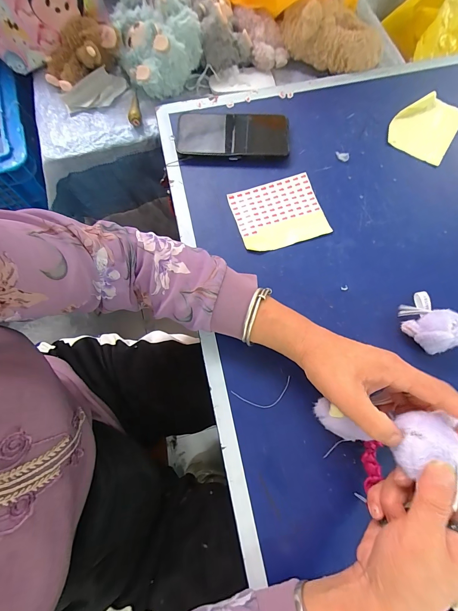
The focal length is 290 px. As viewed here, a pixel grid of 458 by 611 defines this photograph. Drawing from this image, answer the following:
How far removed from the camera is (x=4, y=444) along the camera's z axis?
218 mm

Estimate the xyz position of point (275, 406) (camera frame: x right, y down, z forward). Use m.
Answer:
(0.054, 0.117, 0.334)

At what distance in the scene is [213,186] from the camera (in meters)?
0.42

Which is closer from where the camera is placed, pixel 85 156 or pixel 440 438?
pixel 440 438

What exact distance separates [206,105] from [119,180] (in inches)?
7.76

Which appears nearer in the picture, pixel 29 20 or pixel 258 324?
pixel 258 324

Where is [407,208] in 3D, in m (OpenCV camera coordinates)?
(0.254, -0.138, 0.410)

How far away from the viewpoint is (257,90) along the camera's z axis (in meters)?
0.47

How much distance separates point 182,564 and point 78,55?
736 millimetres

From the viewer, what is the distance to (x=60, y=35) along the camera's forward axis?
44.6 centimetres

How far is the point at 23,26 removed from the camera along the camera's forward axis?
43.0cm

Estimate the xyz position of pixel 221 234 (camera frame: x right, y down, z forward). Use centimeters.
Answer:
(-1.0, -9.7, 39.2)

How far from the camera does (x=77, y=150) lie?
45.5 cm

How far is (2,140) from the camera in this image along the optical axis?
17.84 inches

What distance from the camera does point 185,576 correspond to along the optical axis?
1.166ft

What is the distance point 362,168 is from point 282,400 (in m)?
0.36

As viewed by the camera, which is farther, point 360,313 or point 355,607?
point 360,313

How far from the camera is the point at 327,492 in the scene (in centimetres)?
30.9

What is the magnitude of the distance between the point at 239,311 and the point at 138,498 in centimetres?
26.6

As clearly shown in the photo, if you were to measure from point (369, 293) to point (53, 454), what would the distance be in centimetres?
39.1

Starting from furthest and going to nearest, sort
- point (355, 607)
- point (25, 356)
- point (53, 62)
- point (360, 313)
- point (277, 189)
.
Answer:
point (53, 62) → point (277, 189) → point (360, 313) → point (25, 356) → point (355, 607)

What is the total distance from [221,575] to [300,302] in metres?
0.35

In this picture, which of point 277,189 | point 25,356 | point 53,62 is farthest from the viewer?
point 53,62
